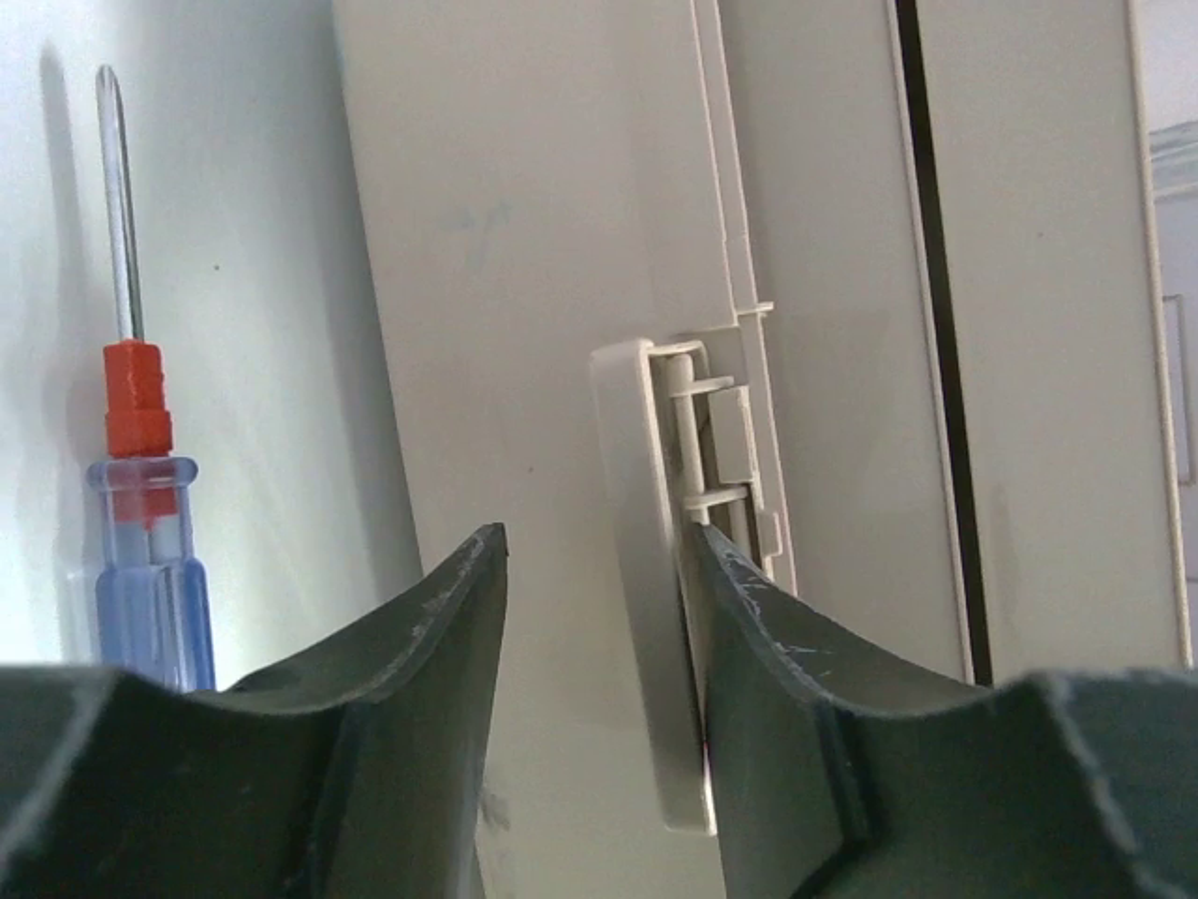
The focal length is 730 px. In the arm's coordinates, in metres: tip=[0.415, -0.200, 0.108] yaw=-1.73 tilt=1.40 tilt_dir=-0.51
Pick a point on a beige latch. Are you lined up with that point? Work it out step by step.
Beige latch: pixel (642, 560)
Going straight down, the gripper lands at: (596, 542)
Gap right in the picture ≈ 0.003 m
Gap up in the picture ≈ -0.004 m
Picture right, in the arm's axes = (cos(yaw), sin(yaw)) = (cos(-1.73), sin(-1.73)) = (-0.159, -0.987)
Picture up, in the arm's axes = (-sin(yaw), cos(yaw)) = (0.987, -0.159)
Move = gap right × picture right + gap up × picture up = 0.003 × (-0.159, -0.987) + (-0.004) × (0.987, -0.159) = (-0.004, -0.002) m
Target = tip + move = (0.415, -0.200) + (-0.004, -0.002) = (0.411, -0.202) m
Distance to move = √((-0.004)² + (-0.002)²) = 0.004 m
Lined up (within 0.02 m)? 0.004 < 0.02, so yes
